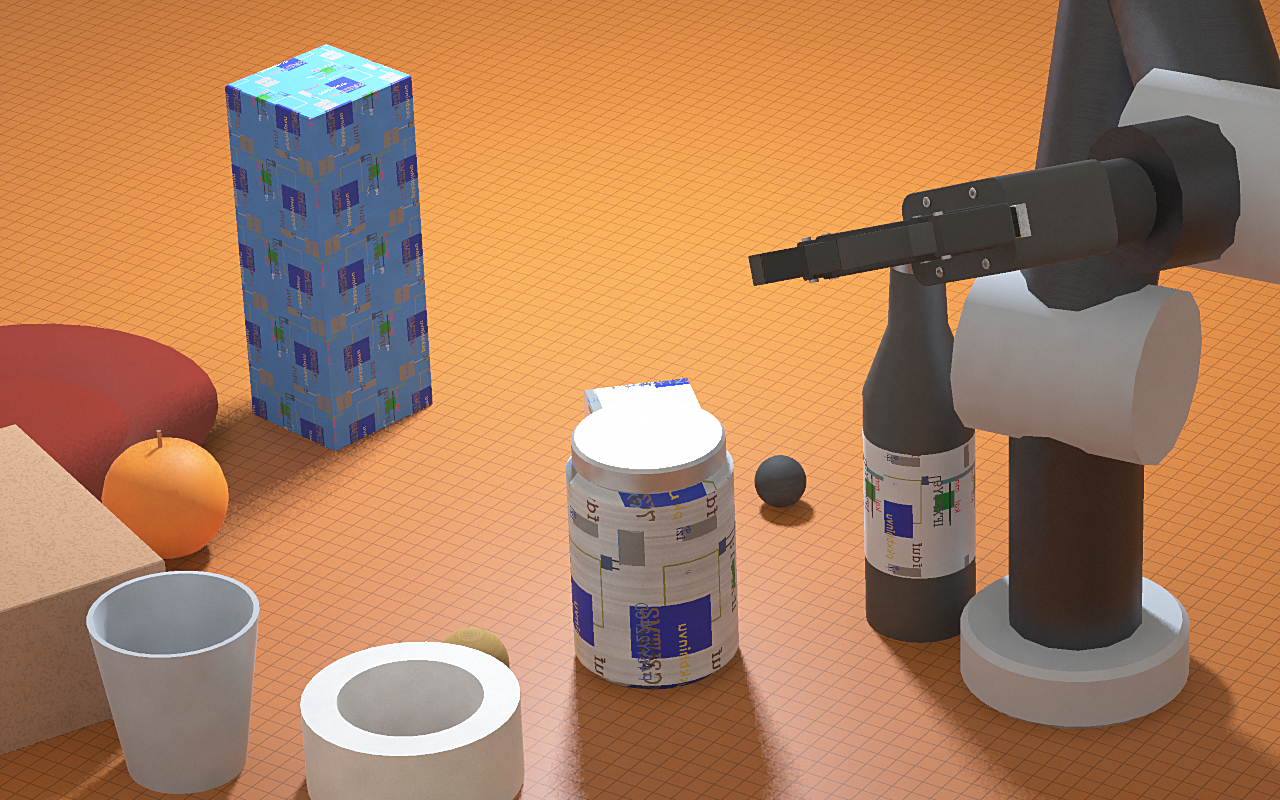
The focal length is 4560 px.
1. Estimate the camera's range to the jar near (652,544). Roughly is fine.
Looks like 8 ft.
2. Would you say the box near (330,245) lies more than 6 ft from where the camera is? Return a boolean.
True
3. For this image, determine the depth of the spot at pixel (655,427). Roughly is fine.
It's roughly 8 ft from the lens.
